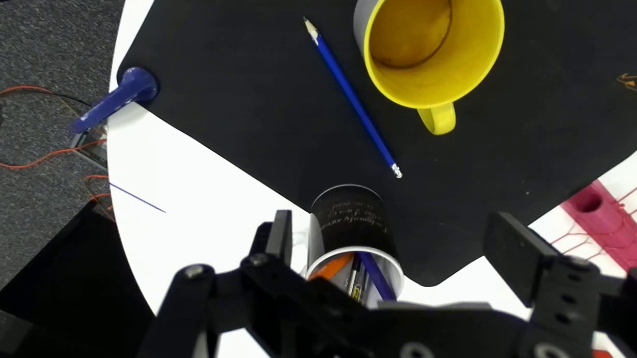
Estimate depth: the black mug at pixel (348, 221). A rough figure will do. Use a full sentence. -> The camera is separated from the black mug at pixel (348, 221) by 13 in.
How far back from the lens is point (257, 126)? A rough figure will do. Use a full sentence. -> The depth of point (257, 126) is 14 in.
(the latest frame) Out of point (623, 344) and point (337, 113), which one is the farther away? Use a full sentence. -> In terms of distance to the camera, between point (623, 344) and point (337, 113) the larger belongs to point (337, 113).
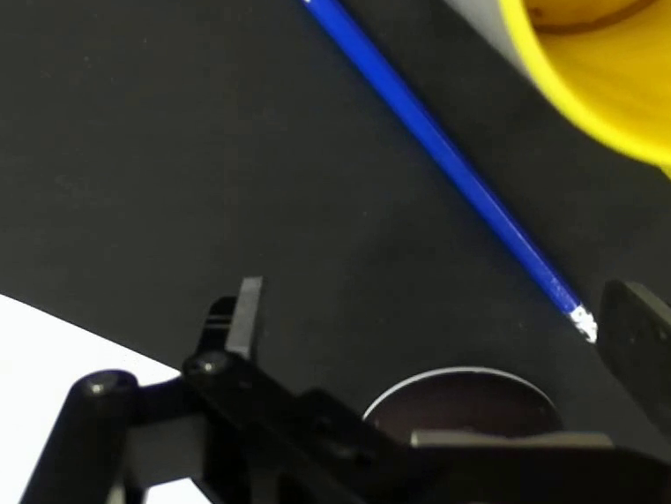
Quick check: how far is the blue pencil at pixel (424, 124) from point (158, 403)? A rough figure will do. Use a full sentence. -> Going straight from the blue pencil at pixel (424, 124) to point (158, 403) covers 5 in.
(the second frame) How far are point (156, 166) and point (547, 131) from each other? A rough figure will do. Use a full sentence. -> The Euclidean distance from point (156, 166) to point (547, 131) measures 5 in.
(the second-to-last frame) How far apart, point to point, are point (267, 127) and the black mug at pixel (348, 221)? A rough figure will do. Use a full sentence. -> The distance separating point (267, 127) and the black mug at pixel (348, 221) is roughly 5 in.
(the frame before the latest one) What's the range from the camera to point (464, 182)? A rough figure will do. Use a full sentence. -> Point (464, 182) has a depth from the camera of 15 in.
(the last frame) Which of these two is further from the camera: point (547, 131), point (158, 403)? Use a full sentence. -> Between point (547, 131) and point (158, 403), the more distant from the lens is point (547, 131).
